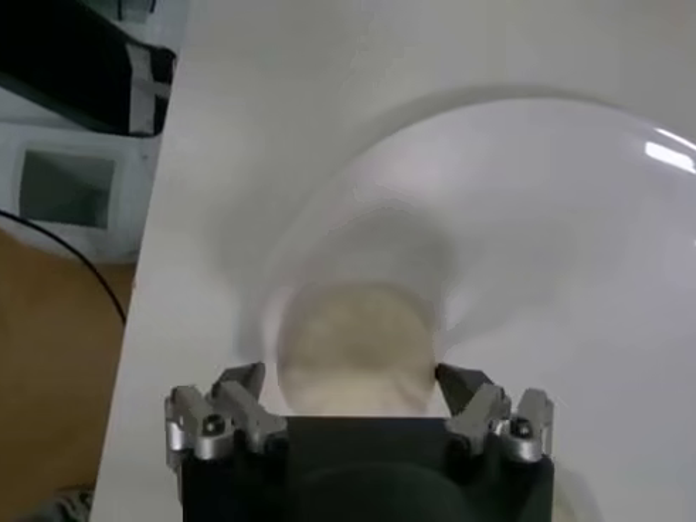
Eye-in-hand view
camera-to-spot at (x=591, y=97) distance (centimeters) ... 28.3
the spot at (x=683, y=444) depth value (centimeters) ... 25.0
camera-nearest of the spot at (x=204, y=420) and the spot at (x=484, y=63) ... spot at (x=204, y=420)
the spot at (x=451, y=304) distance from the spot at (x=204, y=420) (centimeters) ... 15.6
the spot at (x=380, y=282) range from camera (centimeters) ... 25.9
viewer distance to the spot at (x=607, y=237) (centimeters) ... 26.4
